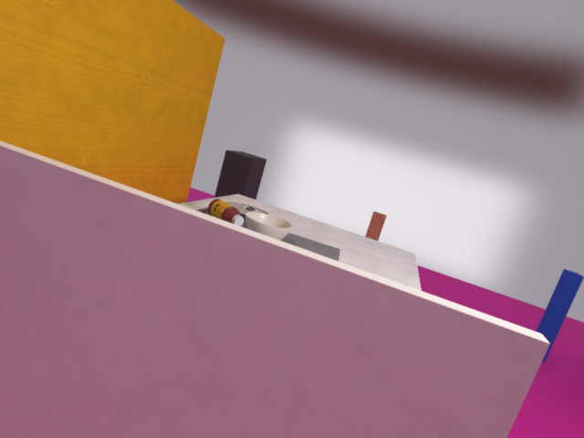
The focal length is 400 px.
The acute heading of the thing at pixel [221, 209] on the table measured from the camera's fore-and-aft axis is 47°.
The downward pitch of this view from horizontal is 11°.
